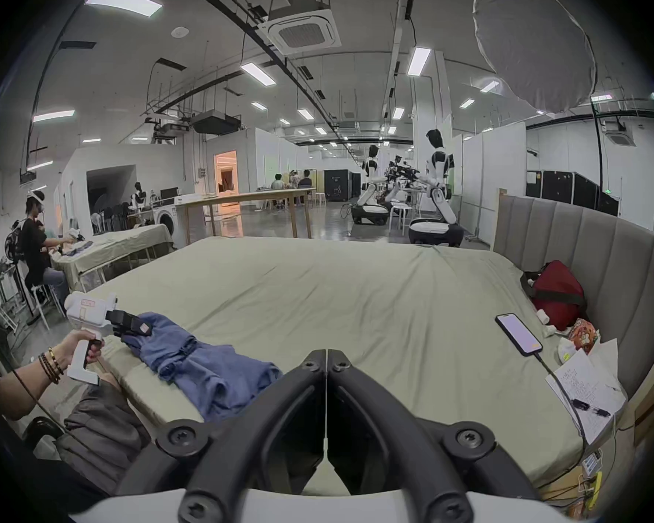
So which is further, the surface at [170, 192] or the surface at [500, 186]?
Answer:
surface at [170, 192]
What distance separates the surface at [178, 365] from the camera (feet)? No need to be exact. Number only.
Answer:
1
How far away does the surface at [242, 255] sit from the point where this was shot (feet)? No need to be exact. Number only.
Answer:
3
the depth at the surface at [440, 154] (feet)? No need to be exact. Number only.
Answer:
6
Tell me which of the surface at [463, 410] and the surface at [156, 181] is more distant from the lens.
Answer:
surface at [156, 181]
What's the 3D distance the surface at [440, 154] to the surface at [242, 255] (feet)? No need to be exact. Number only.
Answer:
8
